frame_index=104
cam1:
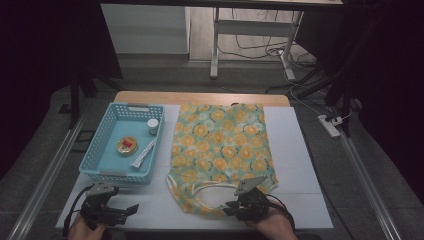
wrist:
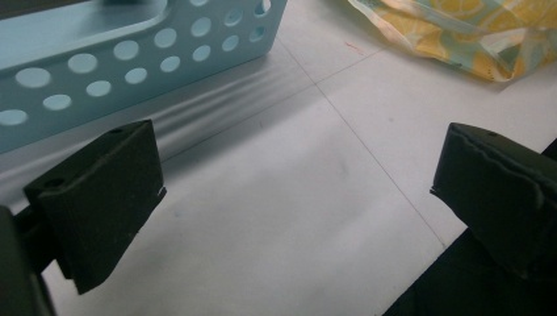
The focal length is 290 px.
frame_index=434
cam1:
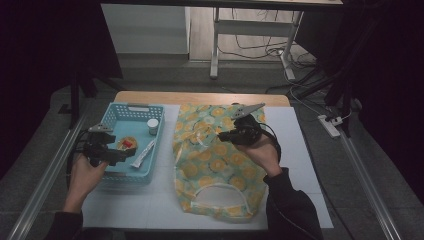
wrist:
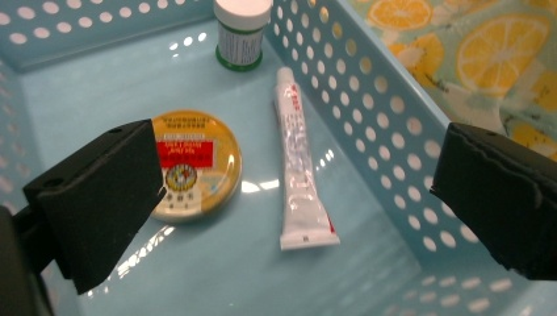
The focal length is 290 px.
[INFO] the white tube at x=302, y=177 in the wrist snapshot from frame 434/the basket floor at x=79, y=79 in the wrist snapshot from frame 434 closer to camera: The white tube
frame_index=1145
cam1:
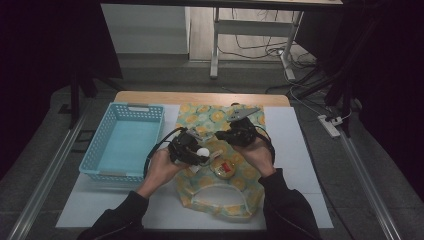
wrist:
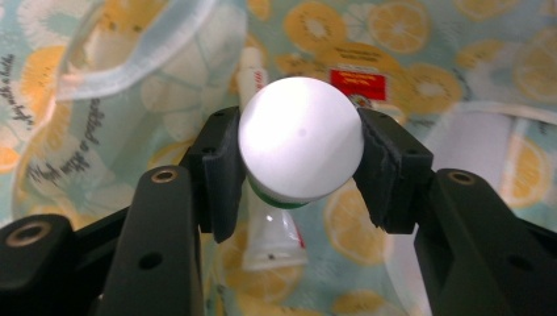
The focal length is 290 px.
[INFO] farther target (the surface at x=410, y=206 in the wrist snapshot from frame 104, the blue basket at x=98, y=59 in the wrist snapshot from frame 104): The surface at x=410, y=206 in the wrist snapshot from frame 104
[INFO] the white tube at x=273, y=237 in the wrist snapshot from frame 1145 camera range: 15.6 centimeters
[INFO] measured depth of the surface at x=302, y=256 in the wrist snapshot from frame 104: 12.3 centimeters
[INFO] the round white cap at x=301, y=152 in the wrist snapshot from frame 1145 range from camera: 7.9 centimeters
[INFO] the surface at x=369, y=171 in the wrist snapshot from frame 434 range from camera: 19.6 centimeters
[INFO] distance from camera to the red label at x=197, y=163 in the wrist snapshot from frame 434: 17.1 centimeters
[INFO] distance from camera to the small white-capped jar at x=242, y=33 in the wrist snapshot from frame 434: 20.1 centimeters
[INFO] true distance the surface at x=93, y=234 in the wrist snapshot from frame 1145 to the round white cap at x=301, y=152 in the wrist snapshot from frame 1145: 5.4 centimeters
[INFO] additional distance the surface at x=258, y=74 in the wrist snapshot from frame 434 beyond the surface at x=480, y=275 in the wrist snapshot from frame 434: 10.6 centimeters
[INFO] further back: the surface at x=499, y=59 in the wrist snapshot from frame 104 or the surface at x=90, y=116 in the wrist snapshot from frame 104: The surface at x=499, y=59 in the wrist snapshot from frame 104
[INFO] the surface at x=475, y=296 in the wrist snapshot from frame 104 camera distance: 12.9 centimeters
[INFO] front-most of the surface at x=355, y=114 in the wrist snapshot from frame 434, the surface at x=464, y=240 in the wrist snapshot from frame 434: The surface at x=464, y=240 in the wrist snapshot from frame 434
